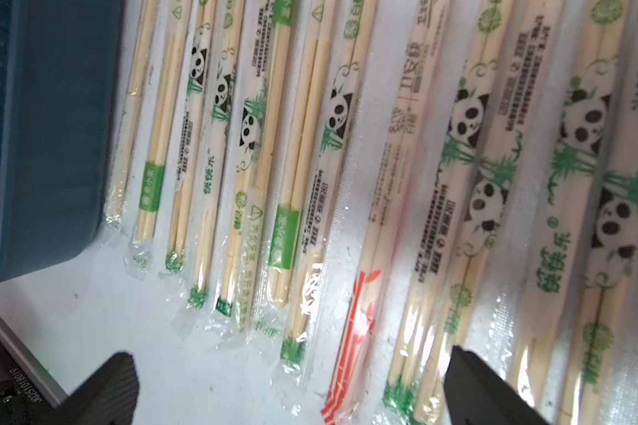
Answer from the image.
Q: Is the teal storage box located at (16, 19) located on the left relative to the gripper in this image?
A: yes
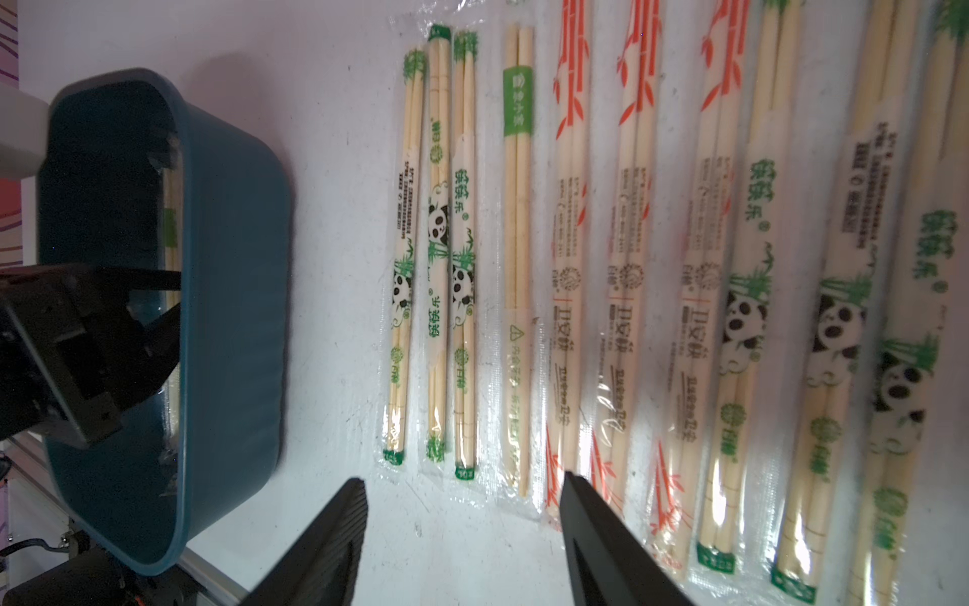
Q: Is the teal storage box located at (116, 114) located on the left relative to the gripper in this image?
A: yes
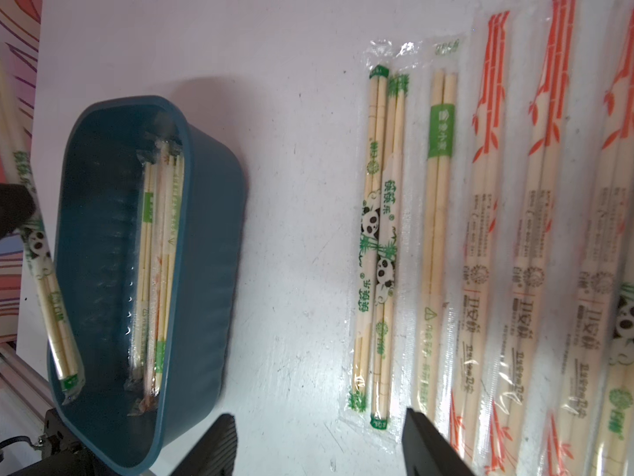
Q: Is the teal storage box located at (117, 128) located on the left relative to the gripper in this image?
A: yes
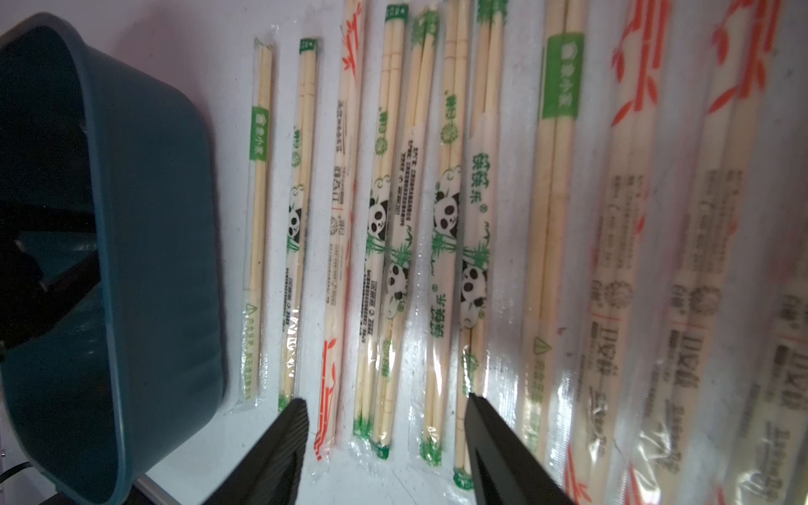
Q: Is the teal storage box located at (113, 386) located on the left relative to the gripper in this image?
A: yes
